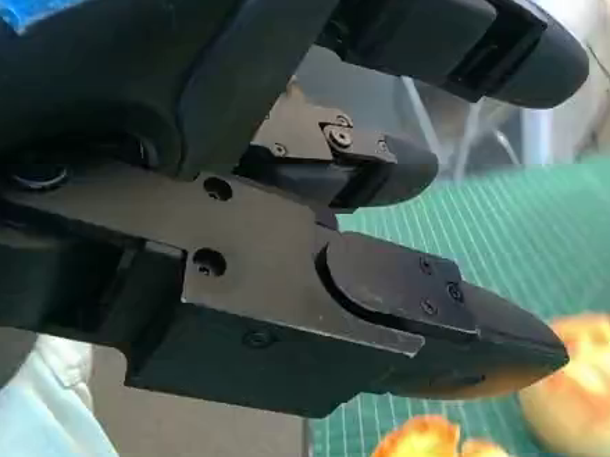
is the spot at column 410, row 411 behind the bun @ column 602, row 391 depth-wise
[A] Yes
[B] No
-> A
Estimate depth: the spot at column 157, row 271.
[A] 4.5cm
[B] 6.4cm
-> B
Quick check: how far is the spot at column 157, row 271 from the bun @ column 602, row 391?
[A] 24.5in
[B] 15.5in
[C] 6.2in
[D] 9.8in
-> D
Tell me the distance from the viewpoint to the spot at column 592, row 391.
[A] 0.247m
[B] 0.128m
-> A
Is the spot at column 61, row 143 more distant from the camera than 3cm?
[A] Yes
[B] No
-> A
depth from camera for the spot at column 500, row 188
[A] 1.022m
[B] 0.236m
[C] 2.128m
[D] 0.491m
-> D
